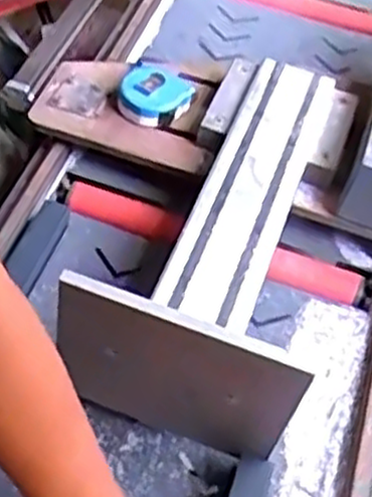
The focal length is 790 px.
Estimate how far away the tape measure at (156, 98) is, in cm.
83.9
